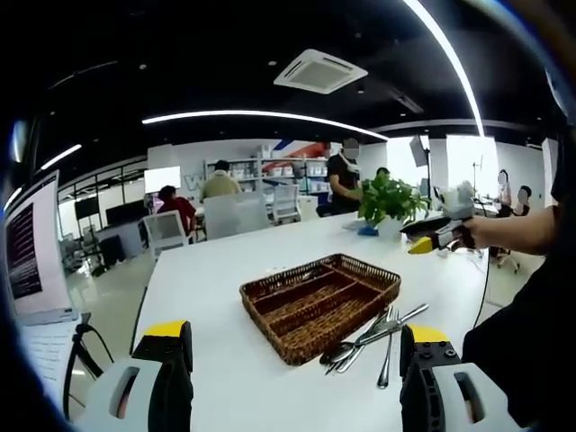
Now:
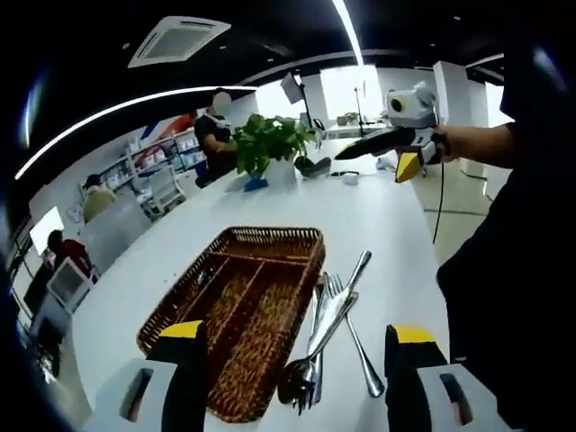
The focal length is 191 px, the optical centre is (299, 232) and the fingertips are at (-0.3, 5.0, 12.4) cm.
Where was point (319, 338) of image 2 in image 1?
[367, 337]
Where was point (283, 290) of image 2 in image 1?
[360, 304]
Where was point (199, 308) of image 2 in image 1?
[298, 291]
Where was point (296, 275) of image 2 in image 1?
[372, 297]
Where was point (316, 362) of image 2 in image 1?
[358, 350]
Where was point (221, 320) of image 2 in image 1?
[309, 304]
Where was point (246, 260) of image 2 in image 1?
[344, 277]
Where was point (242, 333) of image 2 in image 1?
[320, 316]
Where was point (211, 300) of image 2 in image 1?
[308, 291]
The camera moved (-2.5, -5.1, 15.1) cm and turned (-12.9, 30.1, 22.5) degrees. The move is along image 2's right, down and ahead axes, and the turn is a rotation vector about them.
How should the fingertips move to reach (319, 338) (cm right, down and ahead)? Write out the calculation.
In image 1: (367, 337)
Lens distortion: large, but it has little effect on this depth
With the camera's turn undone = (367, 337) rotated by (12.9, -30.1, -22.5) degrees = (287, 271)
Disparity in y = 271 - 338 = -67 px
Pixels from centre = 271 - 232 = 39 px
Depth = (focal length * move down - pixels from centre * move ahead) / disparity = (191 * (-5.1) - 39 * 15.1) / (-67) = (-974.1 - 588.9) / (-67) = -1563 / (-67) = 23.3 cm
Right of the camera: about 2.8 cm
Down from the camera: about 14.6 cm
Offset = (right, down, depth) - fingertips = (2.8, 14.6, 23.3) - (-0.3, 5.0, 12.4) = (3.1, 9.6, 10.9) cm
Between the fingers? no
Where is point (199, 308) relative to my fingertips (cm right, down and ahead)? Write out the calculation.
In image 1: (298, 291)
Lens distortion: too large to triangulate
Depth: about 27.9 cm
Right of the camera: about -17.2 cm
Down from the camera: about 13.1 cm
Offset = (right, down, depth) - fingertips = (-17.2, 13.1, 27.9) - (-0.3, 5.0, 12.4) = (-16.9, 8.1, 15.5) cm
Between the fingers? no
